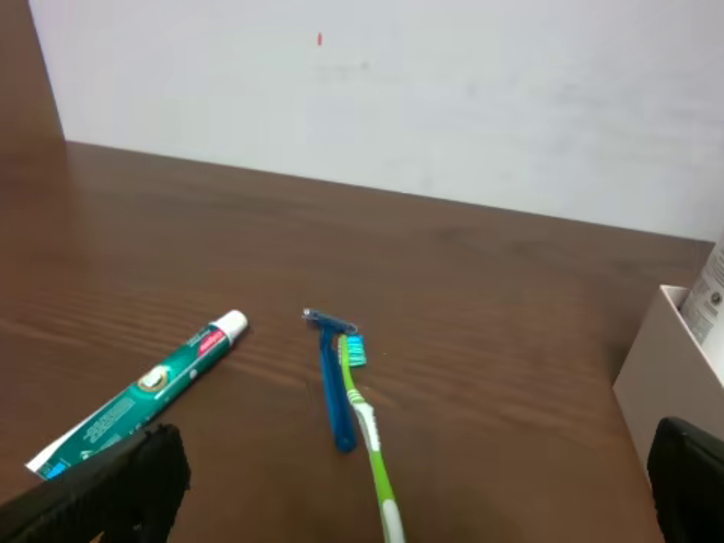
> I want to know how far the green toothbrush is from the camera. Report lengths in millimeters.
278
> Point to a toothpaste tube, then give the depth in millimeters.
148,395, 302 mm
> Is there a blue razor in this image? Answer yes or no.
yes
